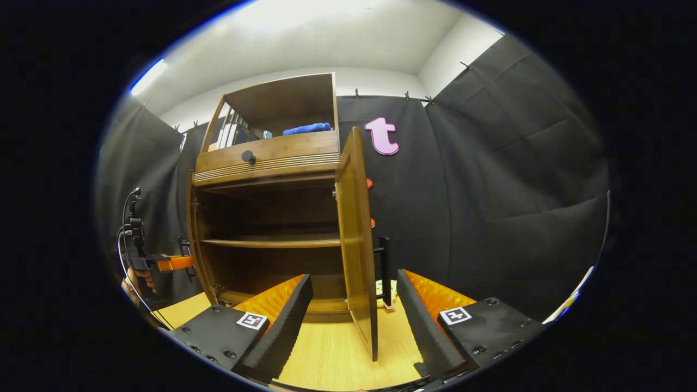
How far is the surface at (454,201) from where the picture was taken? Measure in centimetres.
Close to 92.1 cm.
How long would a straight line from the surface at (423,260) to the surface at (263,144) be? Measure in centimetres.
Estimated: 105.7 cm.
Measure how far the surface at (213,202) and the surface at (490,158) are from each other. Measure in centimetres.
It comes to 136.2 cm.
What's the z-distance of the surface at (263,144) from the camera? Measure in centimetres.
Looks like 50.7 cm.
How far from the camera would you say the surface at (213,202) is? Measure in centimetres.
57.6 cm.
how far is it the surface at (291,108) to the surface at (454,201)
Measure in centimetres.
approx 115.6 cm
